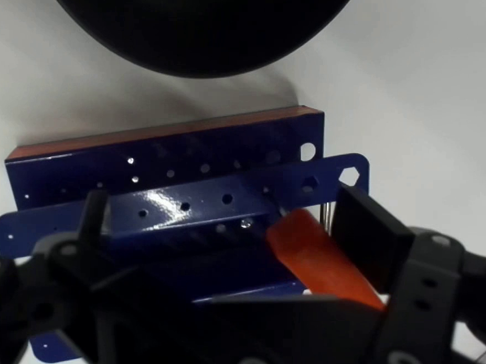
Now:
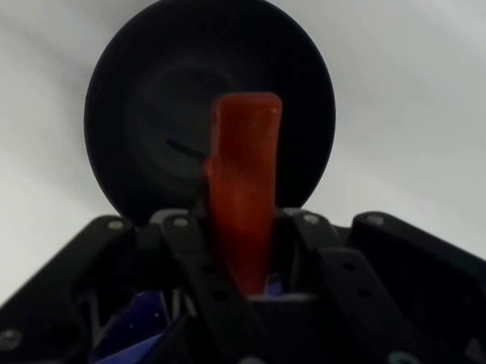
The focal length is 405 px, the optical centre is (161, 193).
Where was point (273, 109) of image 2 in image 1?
moved
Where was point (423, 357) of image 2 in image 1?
on the gripper
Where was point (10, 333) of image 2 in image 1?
on the gripper
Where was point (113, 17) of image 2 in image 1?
out of view
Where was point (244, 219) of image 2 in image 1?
moved
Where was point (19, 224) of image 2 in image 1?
out of view
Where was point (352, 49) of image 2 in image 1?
out of view
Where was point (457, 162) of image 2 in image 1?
out of view
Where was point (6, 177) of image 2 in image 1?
out of view
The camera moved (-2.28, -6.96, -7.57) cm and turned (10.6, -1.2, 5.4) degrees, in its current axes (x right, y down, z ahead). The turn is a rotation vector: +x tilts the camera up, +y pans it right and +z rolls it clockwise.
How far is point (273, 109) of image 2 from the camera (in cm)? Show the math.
In image 1: it moved, so can't triangulate
Estimated depth ≈ 12.5 cm
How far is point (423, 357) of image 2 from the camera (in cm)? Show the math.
In image 1: it moves with the camera, so can't triangulate
Estimated depth ≈ 7.1 cm
